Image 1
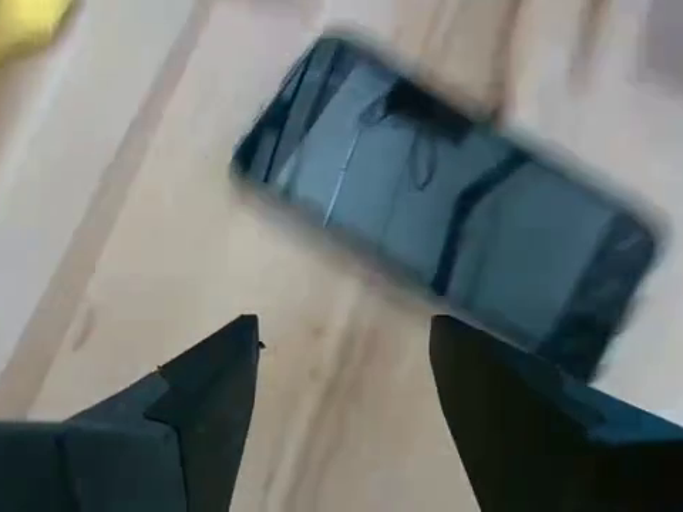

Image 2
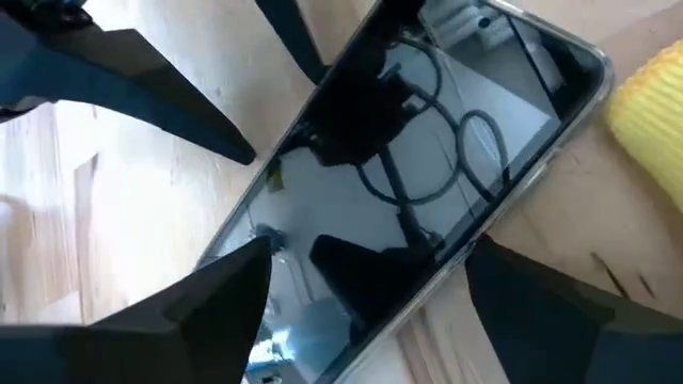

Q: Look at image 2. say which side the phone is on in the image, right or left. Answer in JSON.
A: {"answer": "right"}
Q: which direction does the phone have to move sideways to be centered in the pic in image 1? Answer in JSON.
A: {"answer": "left"}
